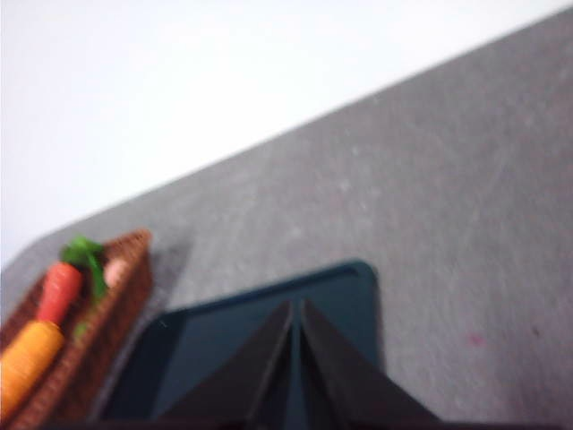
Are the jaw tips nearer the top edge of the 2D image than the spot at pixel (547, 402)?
Yes.
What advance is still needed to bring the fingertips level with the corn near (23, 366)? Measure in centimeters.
Around 23.8 centimeters forward.
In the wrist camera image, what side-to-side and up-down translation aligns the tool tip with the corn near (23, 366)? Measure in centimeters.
Translate 28.7 centimeters to the left and 23.5 centimeters down.
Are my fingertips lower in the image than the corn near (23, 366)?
No.
